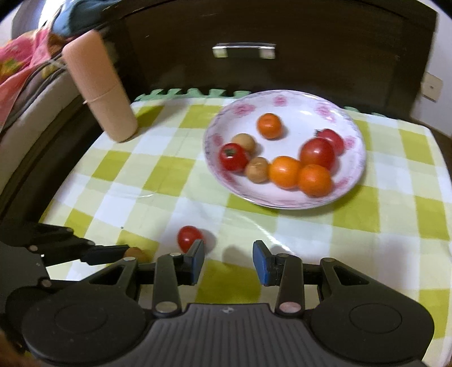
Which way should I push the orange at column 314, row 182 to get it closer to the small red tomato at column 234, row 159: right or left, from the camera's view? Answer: left
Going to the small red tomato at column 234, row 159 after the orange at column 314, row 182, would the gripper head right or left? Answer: left
